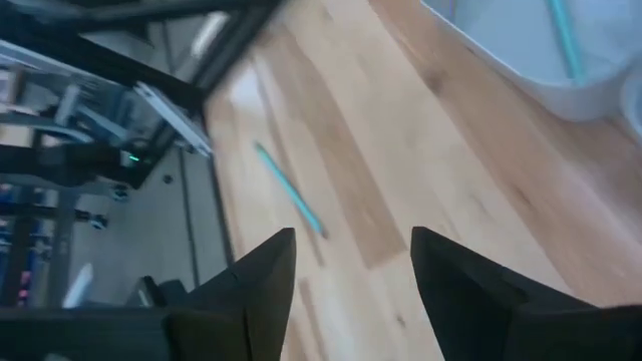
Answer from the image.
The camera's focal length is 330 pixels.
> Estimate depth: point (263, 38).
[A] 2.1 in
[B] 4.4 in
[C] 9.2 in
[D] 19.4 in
D
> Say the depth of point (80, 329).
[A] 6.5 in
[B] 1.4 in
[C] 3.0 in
B
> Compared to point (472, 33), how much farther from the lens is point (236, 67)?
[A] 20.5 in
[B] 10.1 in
B
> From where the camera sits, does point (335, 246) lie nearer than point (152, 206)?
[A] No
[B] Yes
B
